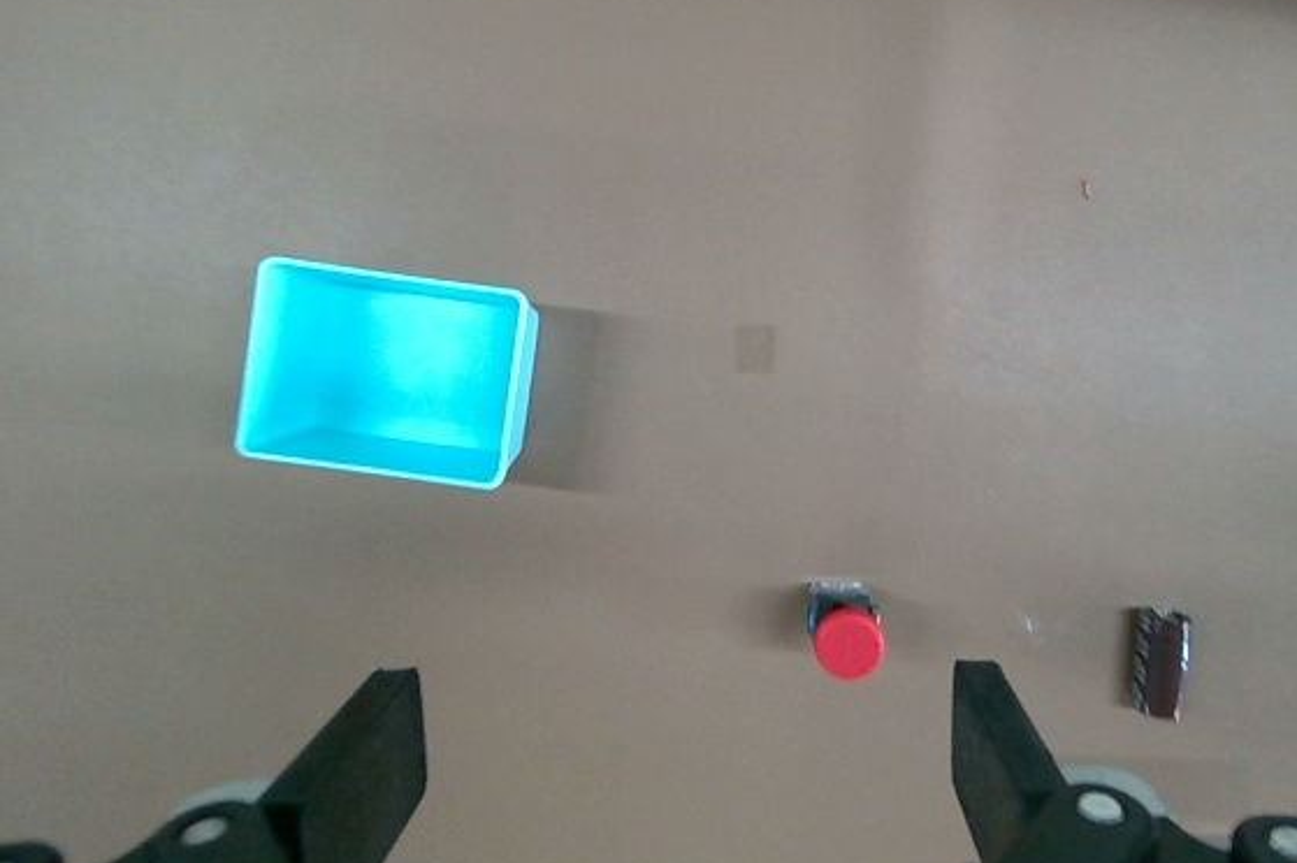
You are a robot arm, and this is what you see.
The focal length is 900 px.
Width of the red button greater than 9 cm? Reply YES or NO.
NO
